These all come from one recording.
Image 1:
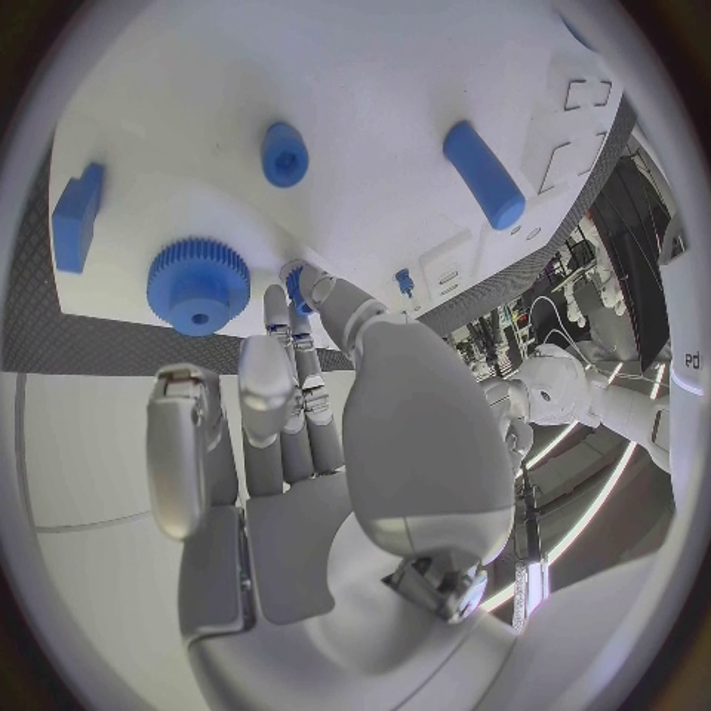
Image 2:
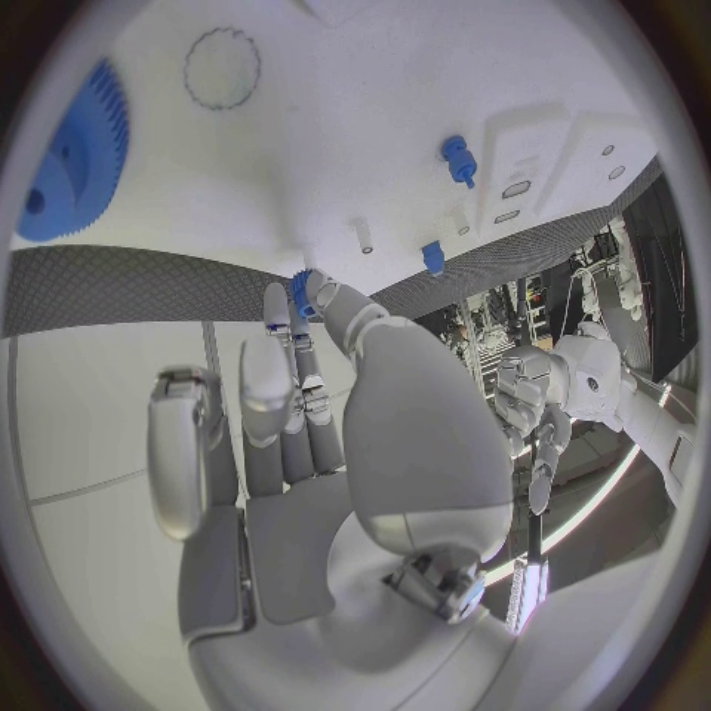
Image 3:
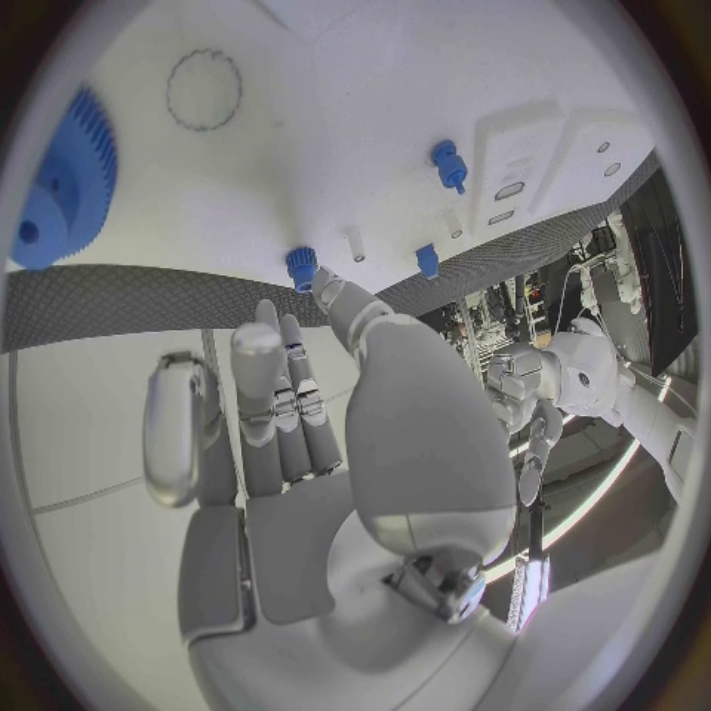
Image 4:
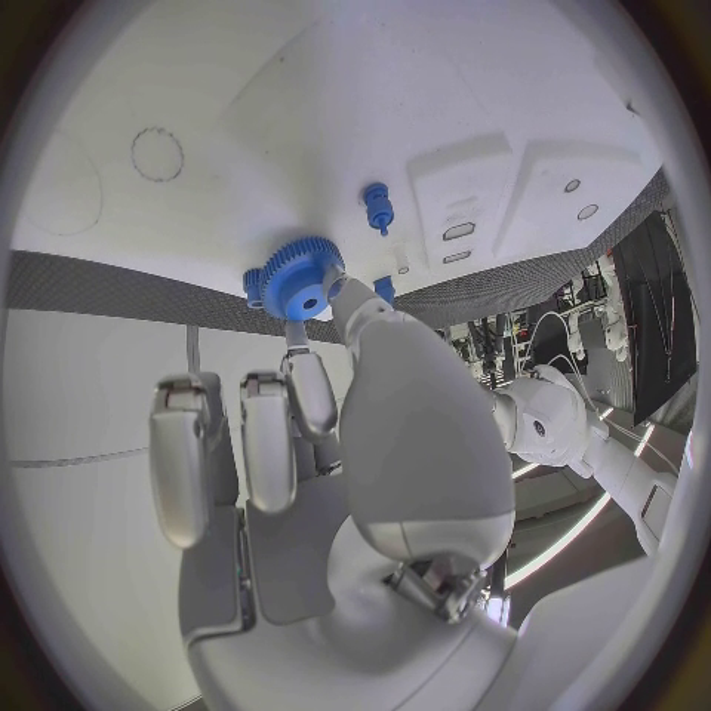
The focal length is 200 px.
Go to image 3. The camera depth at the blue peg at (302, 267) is 127 millimeters.
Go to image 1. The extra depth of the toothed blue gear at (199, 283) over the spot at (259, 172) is 21 millimeters.
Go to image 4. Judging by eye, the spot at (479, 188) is 82 millimeters from the camera.
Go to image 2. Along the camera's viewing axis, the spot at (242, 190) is 73 millimeters out.
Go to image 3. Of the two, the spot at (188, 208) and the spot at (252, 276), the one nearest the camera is the spot at (188, 208).
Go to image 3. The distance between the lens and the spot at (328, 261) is 157 millimeters.
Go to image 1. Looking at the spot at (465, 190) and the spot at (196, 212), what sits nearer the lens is the spot at (196, 212).
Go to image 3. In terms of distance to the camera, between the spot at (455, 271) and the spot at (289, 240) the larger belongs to the spot at (455, 271).
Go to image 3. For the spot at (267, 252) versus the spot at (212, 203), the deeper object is the spot at (267, 252).
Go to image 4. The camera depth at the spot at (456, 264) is 170 millimeters.
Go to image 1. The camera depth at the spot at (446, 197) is 105 millimeters.
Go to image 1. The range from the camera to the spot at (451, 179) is 91 millimeters.
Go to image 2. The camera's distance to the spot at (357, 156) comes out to 76 millimeters.
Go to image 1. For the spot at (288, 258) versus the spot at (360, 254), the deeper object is the spot at (360, 254).
